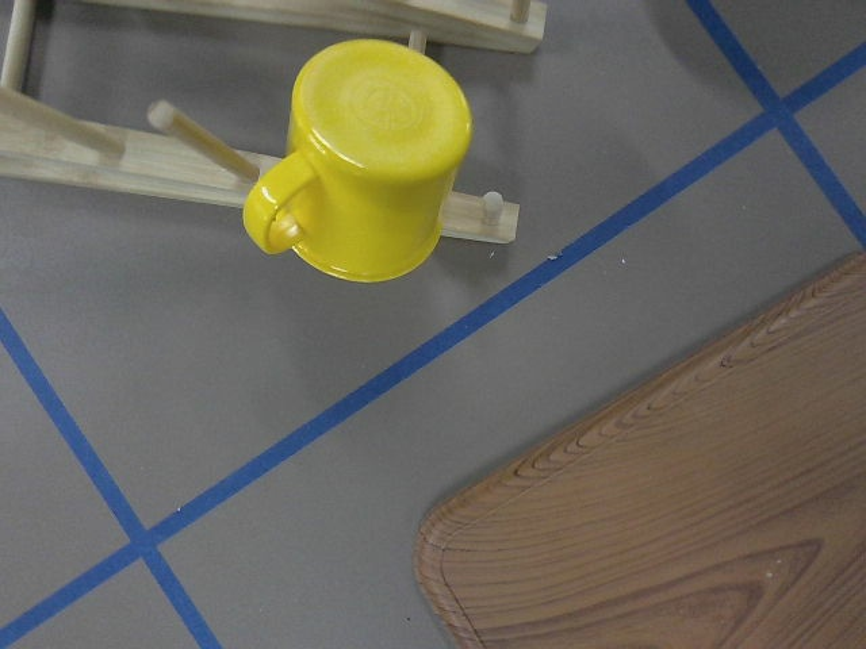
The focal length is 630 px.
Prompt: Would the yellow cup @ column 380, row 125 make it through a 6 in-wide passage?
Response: Yes.

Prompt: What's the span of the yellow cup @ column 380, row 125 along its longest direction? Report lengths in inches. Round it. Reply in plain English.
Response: It comes to about 4 in.

